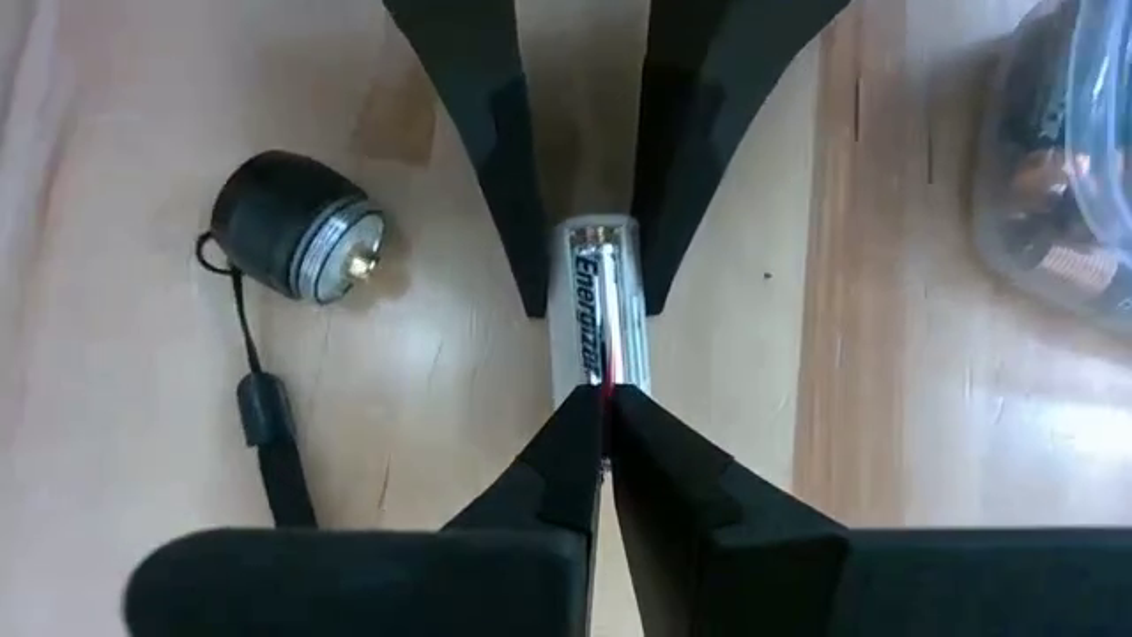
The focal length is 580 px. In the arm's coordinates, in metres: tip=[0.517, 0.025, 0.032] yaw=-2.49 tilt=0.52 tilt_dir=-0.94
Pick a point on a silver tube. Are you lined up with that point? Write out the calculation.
Silver tube: pixel (595, 312)
Spot straight below the gripper: (610, 417)
Offset right in the image ~ -0.004 m
Offset up in the image ~ 0.022 m
Image right, in the arm's axes = (cos(yaw), sin(yaw)) = (cos(-2.49), sin(-2.49)) = (-0.795, -0.606)
Image up, in the arm's axes = (-sin(yaw), cos(yaw)) = (0.606, -0.795)
Move = offset right * image right + offset up * image up = -0.004 * (-0.795, -0.606) + 0.022 * (0.606, -0.795) = (0.017, -0.015) m
Target = tip + move = (0.517, 0.025) + (0.017, -0.015) = (0.534, 0.010) m
Length of the move = sqrt(0.017**2 + (-0.015)**2) = 0.023 m
Lined up (within 0.02 m)? 0.023 >= 0.02, so no
